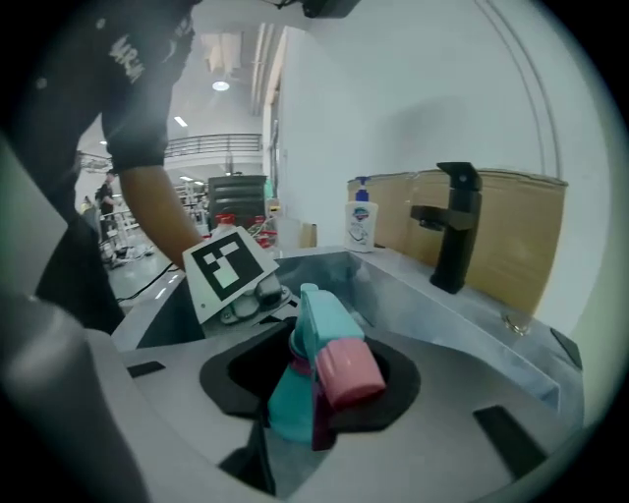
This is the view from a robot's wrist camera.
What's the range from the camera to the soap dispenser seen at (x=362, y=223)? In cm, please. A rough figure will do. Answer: Approx. 32cm
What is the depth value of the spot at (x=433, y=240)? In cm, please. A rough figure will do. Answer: Approx. 27cm
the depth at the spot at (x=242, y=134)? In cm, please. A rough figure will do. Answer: Approx. 405cm
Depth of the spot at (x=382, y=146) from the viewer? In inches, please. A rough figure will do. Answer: Approx. 15in
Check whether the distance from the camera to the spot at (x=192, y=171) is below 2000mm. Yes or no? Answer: No
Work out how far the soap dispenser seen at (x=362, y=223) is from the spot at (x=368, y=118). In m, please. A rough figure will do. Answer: Approx. 0.42m
